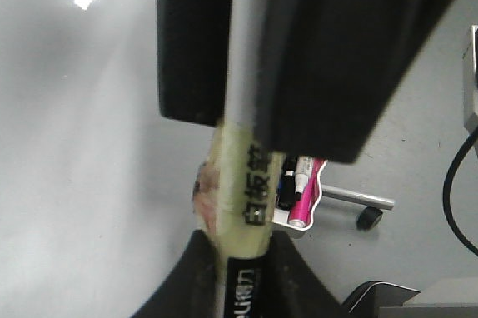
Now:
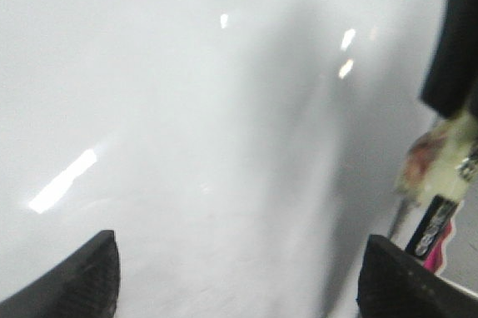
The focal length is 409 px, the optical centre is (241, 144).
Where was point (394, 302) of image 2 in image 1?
on the gripper
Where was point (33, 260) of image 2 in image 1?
out of view
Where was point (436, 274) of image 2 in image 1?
[315, 210]
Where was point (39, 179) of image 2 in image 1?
out of view
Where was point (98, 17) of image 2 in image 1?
out of view
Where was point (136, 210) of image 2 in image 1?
out of view
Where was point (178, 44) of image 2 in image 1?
out of view
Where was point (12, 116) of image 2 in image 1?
out of view
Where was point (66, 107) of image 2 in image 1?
out of view
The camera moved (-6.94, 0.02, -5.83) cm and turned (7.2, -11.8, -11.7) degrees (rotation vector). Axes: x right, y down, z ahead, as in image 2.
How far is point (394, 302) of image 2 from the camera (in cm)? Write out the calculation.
Same point in image 1: it moves with the camera, so can't triangulate
Depth ≈ 9.4 cm
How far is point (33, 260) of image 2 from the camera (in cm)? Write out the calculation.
Same point in image 1: out of view, so can't triangulate
Depth ≈ 13.8 cm
